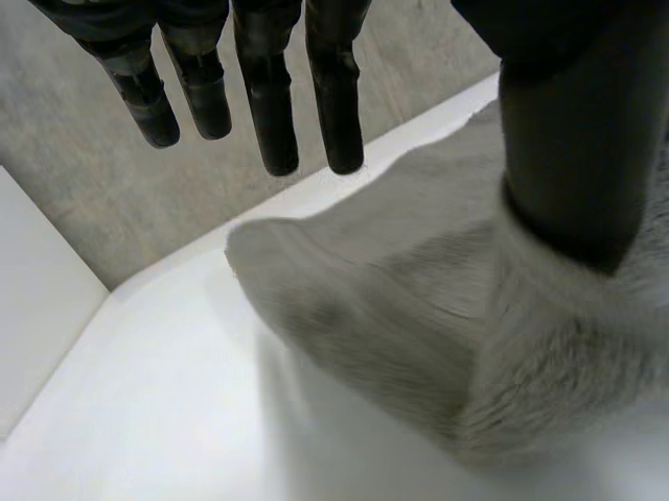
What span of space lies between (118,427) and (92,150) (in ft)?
1.564

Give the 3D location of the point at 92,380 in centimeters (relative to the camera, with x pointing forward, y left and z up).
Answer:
(38.9, 23.2, -12.1)

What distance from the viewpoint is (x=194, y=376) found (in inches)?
11.99

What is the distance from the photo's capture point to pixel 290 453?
7.83 inches

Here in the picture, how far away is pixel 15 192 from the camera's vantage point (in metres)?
0.583

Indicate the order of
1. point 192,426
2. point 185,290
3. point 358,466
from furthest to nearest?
point 185,290
point 192,426
point 358,466

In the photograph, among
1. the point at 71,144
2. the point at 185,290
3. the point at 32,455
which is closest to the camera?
the point at 32,455

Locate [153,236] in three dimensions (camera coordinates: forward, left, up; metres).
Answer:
(0.675, 0.301, 0.029)

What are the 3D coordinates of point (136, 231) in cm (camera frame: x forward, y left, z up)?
(66.8, 32.5, 3.7)

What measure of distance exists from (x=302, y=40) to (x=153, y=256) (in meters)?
0.422

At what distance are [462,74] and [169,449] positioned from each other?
2.273 feet

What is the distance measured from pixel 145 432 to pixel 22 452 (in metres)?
0.149

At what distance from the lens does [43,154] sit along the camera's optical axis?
1.982 ft

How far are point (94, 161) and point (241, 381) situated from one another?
1.698ft

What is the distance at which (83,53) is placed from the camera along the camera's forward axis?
1.878ft

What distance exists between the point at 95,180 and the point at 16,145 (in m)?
0.111

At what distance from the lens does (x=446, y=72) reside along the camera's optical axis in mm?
687

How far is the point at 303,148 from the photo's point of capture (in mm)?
680

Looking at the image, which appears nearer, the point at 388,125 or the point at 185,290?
the point at 185,290

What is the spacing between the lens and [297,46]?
0.626m

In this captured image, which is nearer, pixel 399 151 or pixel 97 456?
pixel 97 456

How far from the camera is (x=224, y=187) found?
2.209ft
